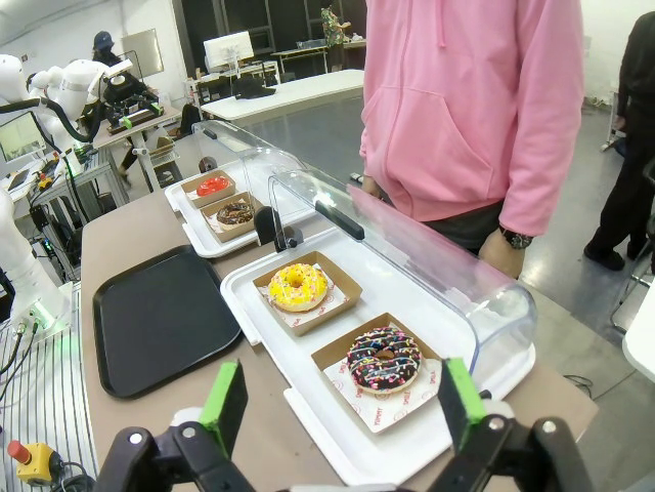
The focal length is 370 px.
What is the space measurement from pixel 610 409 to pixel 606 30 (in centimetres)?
470.9

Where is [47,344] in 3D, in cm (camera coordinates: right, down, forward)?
(-65.1, 20.7, 70.1)

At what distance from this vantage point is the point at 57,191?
5.302ft

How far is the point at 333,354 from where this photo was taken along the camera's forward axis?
0.483 metres

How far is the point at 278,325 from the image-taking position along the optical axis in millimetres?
567

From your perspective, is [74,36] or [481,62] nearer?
[481,62]

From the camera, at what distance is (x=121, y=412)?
485mm

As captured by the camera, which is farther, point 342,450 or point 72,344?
point 72,344

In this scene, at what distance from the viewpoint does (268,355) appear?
20.84 inches

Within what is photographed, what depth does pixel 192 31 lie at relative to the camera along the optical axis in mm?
4714

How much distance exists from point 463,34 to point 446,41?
0.095 feet

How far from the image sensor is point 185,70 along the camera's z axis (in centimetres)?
501.3

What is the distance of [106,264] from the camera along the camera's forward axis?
841 mm

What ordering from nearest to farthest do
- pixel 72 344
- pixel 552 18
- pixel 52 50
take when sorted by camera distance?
pixel 552 18 → pixel 72 344 → pixel 52 50

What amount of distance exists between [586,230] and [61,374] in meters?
2.536

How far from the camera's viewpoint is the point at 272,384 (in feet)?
1.602

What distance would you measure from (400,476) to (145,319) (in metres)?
0.535

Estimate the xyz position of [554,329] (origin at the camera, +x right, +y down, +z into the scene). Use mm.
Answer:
(972, 300, 1337)

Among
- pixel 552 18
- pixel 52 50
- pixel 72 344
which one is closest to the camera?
pixel 552 18

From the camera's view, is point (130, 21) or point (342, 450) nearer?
point (342, 450)

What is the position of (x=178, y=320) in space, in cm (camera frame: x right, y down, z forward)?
(-26.3, 11.5, 64.7)

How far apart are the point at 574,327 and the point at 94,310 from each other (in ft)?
5.507

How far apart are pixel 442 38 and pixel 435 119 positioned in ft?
0.416
